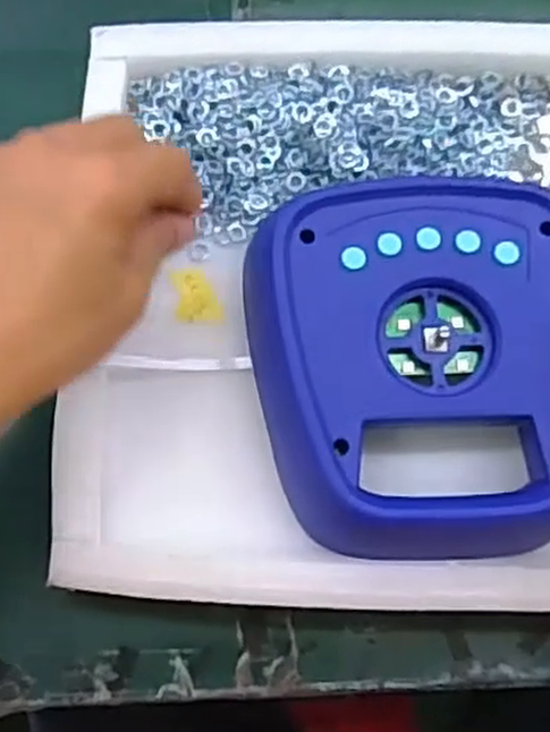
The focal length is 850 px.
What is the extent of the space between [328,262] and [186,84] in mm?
131

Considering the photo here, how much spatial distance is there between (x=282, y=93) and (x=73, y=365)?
0.20 m

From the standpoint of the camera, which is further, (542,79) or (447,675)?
(542,79)

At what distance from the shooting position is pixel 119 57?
0.43 meters

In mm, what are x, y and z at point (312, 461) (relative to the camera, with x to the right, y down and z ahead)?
(16, 42, 379)

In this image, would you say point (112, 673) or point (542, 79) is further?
point (542, 79)

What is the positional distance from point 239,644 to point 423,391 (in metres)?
0.15

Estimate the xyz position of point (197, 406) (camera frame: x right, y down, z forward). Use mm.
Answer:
(-38, 19, 408)

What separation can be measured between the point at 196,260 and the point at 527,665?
255 millimetres

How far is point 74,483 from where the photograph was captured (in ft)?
1.27

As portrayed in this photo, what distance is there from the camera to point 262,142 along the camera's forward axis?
44.0 cm

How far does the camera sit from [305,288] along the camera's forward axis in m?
0.39

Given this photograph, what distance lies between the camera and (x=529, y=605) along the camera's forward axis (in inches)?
15.51

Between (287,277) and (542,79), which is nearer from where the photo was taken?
(287,277)

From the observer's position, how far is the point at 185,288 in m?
0.43

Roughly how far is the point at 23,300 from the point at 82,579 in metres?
0.14

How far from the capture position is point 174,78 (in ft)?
1.46

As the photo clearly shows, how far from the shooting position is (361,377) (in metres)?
0.39

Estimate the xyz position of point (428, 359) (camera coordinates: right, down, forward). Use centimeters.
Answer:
(6.9, -0.3, 39.9)

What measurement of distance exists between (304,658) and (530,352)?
7.00 inches

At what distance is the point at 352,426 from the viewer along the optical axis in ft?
1.24
